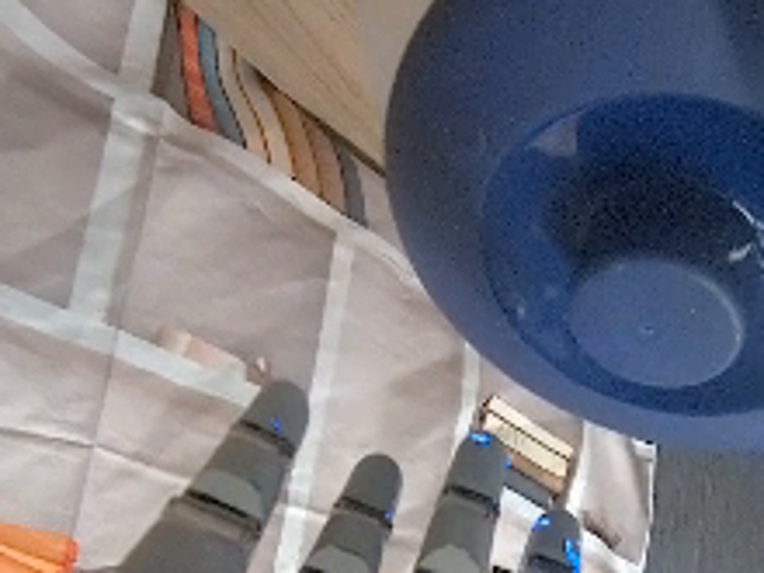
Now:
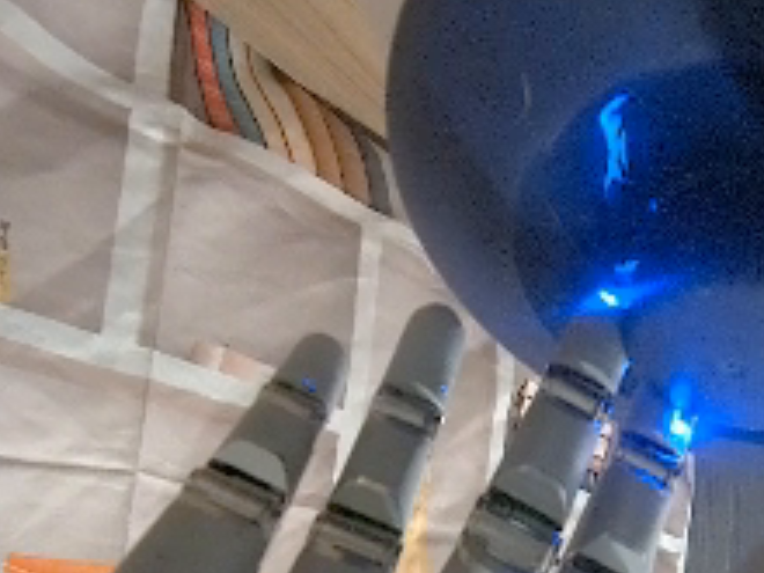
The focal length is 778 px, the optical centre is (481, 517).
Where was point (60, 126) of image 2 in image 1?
[43, 108]
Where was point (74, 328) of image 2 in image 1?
[41, 300]
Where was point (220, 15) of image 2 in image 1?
[209, 19]
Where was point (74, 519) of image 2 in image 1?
[27, 485]
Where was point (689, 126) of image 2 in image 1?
moved
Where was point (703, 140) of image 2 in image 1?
moved
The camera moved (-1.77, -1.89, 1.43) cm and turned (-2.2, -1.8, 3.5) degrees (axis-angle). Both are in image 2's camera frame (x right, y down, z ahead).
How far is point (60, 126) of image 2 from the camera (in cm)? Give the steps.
In image 1: (43, 108)
Lens distortion: small, but non-square pixels can throw off triangulation
Depth ≈ 43.7 cm
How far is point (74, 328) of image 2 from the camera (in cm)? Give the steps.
In image 1: (41, 300)
Lens distortion: small, but non-square pixels can throw off triangulation
Depth ≈ 43.7 cm
